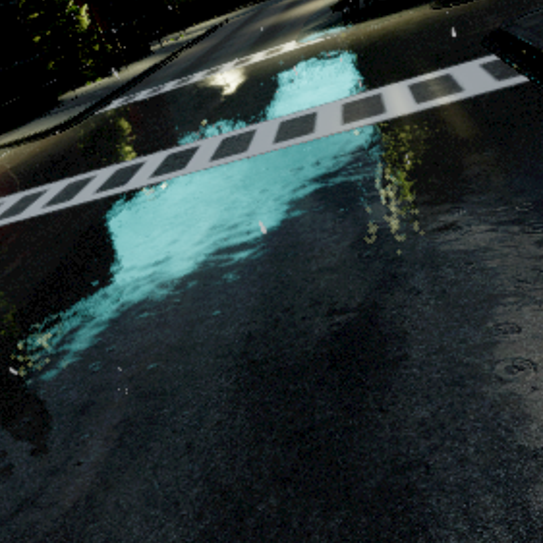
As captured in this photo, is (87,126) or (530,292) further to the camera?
(87,126)

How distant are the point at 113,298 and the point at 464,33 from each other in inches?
524

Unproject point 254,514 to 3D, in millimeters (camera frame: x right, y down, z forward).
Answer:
(-135, 1607, 4050)

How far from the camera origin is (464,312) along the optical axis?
218 inches

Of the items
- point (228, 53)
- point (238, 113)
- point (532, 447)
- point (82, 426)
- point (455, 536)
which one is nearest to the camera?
point (455, 536)

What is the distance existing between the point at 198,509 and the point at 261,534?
548 millimetres

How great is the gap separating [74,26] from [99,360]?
145 feet

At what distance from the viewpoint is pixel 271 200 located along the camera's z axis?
9656 millimetres

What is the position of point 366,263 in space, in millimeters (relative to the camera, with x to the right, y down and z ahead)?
(973, -76, 6860)

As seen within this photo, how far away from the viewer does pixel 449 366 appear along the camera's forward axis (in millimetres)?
4941

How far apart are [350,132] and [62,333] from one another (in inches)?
269

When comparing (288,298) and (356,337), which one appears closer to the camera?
(356,337)

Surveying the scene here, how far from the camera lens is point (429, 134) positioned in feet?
33.8

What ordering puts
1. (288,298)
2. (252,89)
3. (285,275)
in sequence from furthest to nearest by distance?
(252,89) > (285,275) > (288,298)

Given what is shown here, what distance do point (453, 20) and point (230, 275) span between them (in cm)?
1550

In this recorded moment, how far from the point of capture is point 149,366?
6.12 metres

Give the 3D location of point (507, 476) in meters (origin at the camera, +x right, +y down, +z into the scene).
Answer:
(1.38, 1.23, 3.87)

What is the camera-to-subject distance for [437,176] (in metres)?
8.55

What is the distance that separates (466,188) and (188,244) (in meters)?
3.76

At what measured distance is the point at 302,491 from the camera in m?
4.13

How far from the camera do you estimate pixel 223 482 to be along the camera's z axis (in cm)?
439

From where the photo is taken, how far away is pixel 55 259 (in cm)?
1011

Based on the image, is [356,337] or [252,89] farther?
[252,89]
